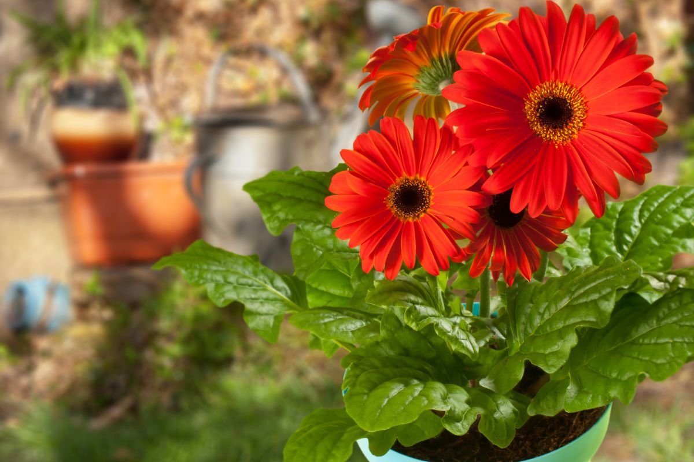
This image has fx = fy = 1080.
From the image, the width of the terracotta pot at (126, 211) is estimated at 218 mm.
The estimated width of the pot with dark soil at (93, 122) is 160 mm.
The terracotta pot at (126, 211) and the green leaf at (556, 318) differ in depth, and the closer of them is the green leaf.
